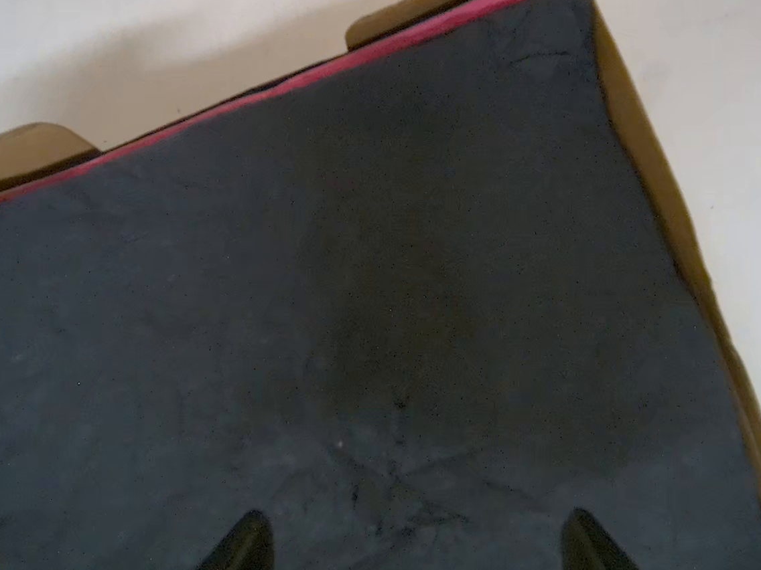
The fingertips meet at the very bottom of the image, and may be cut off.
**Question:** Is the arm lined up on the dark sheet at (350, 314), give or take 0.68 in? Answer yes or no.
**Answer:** no

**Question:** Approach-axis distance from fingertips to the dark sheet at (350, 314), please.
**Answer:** 1.7 in

